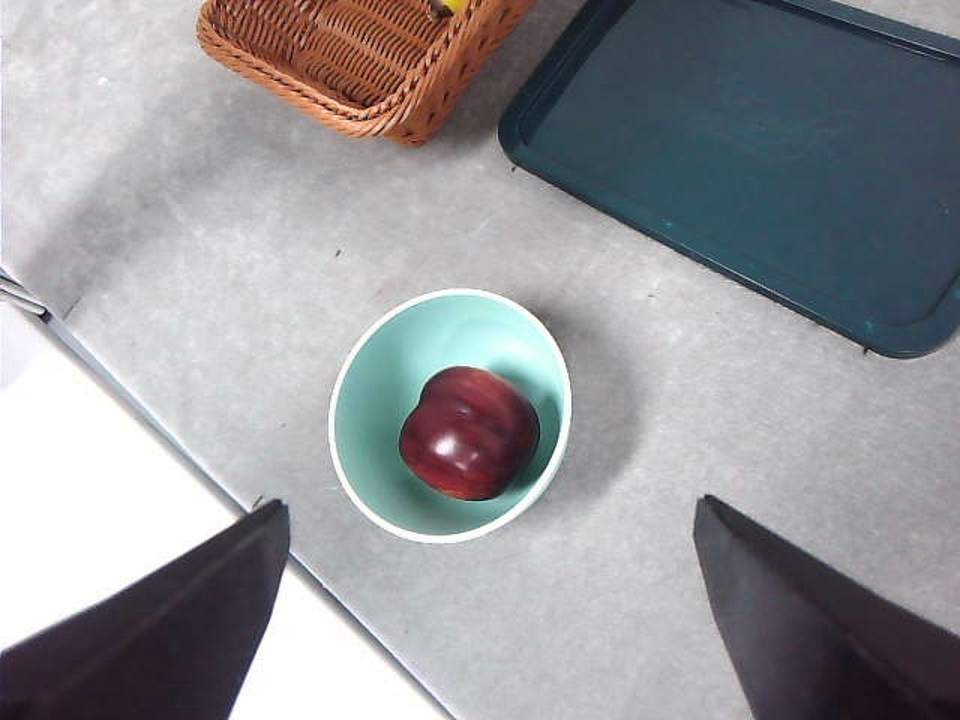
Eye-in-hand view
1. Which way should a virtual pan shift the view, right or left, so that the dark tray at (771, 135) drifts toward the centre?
right
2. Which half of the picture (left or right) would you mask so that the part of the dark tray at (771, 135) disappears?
right
